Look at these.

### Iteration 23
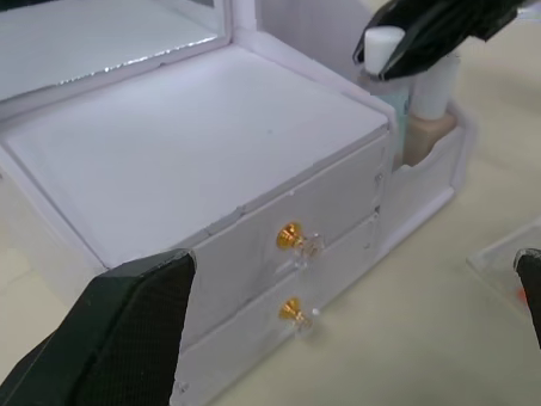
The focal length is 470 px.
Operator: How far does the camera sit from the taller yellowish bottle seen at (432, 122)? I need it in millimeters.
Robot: 322 mm.

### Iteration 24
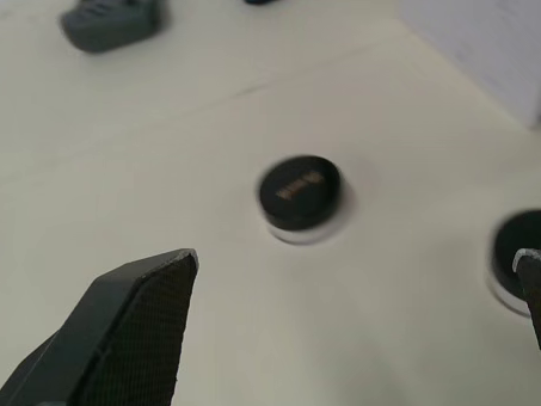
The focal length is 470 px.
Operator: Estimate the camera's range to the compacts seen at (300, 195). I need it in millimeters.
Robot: 281 mm.
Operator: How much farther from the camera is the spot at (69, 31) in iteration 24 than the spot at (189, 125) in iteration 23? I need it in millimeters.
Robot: 250 mm.
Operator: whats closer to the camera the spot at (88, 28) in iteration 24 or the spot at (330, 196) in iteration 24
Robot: The spot at (330, 196) in iteration 24.
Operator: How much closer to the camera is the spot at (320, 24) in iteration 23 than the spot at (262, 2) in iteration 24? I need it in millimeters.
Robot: 131 mm.
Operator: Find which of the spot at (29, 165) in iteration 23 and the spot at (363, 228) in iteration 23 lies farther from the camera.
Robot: The spot at (363, 228) in iteration 23.
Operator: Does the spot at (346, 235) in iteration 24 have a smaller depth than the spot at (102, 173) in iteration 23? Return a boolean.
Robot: False
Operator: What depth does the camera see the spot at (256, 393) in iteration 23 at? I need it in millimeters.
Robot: 256 mm.
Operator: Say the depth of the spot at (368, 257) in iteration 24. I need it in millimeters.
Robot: 269 mm.
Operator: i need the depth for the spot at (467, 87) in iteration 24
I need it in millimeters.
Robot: 355 mm.
